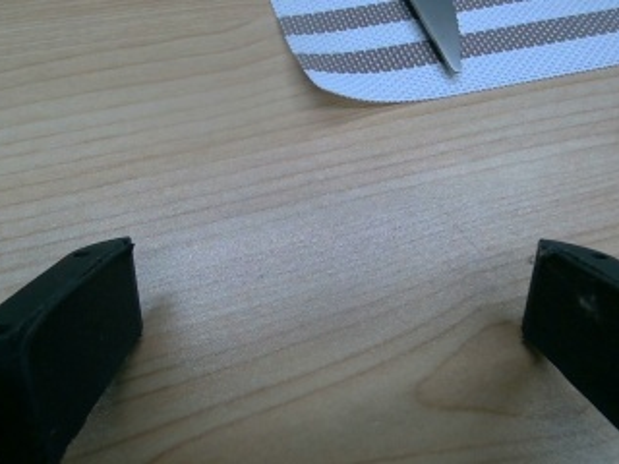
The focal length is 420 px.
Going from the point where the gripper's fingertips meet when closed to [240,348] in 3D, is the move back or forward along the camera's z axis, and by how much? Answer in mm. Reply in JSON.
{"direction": "back", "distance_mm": 17}

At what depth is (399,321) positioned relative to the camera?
10.1cm

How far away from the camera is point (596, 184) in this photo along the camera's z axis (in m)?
0.12

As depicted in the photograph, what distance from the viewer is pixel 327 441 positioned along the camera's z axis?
8.9 cm

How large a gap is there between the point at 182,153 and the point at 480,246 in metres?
0.09

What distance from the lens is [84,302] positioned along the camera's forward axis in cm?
6.7

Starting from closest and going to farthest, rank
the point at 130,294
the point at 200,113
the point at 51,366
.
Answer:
the point at 51,366 < the point at 130,294 < the point at 200,113

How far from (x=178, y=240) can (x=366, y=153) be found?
0.06m

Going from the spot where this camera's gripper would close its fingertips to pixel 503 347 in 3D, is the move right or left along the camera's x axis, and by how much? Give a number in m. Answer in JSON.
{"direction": "right", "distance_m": 0.041}

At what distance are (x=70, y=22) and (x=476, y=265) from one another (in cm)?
15.5

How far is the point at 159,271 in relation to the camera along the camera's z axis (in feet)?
0.34

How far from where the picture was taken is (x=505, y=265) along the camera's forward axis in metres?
0.11

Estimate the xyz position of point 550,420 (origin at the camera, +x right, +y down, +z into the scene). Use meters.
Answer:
(0.052, 0.041, 0.093)

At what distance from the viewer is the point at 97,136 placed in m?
0.12

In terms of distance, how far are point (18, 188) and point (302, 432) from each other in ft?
0.33

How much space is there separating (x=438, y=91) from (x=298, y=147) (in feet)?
0.16

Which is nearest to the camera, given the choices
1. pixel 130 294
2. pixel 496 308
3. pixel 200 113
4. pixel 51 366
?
pixel 51 366

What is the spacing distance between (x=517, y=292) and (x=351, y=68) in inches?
3.25

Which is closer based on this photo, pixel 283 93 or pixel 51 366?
pixel 51 366

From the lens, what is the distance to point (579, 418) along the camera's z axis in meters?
0.09

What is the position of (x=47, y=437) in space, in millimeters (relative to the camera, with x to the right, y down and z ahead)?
(-38, 30, 59)

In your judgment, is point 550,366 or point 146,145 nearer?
point 550,366

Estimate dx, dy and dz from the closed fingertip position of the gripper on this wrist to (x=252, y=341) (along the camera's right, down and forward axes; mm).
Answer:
(-18, 18, -16)

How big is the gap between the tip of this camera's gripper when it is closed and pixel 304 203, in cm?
1.6

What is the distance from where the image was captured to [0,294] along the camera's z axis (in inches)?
3.91

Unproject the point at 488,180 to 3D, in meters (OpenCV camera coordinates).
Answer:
(0.050, -0.015, 0.121)

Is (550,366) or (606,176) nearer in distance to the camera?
(550,366)
